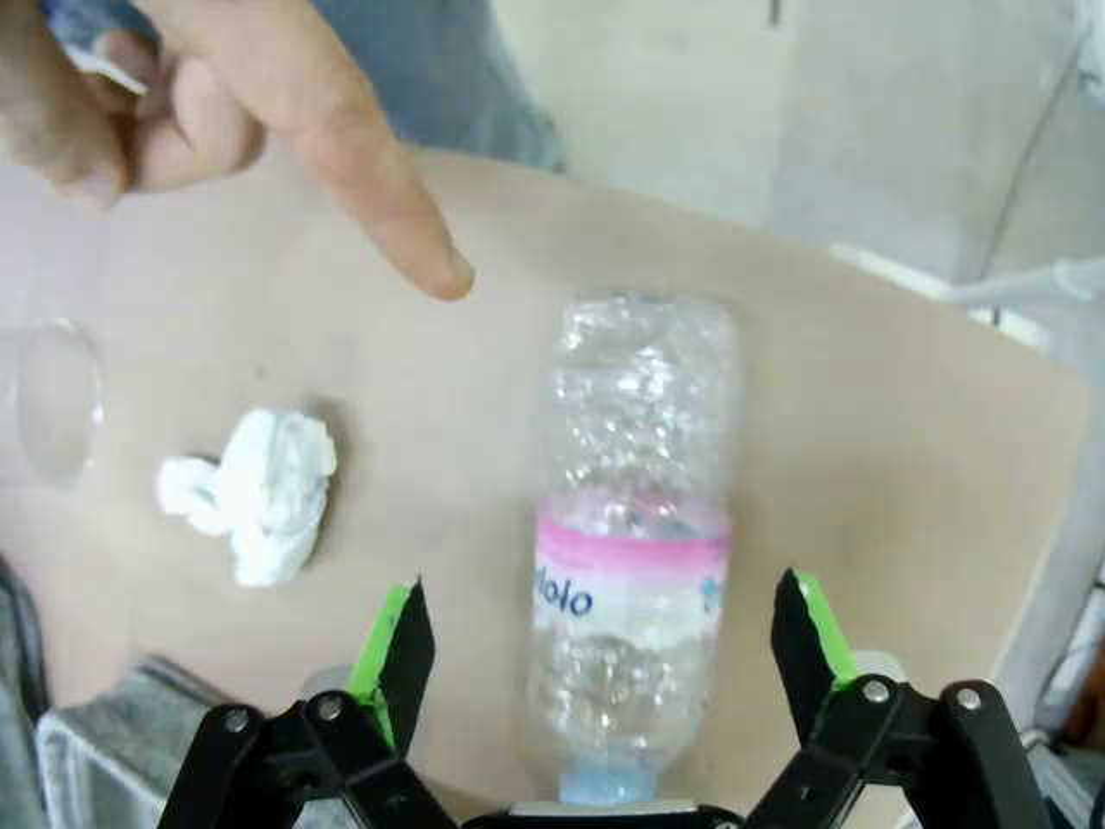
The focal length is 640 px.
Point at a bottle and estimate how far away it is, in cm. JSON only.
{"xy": [631, 565], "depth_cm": 15.6}
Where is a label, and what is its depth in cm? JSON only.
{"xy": [653, 594], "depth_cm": 15.7}
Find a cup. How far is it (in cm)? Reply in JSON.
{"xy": [52, 389], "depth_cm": 25.2}
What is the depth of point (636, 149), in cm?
103.1
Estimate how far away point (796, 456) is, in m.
0.194
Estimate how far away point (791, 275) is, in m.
0.189
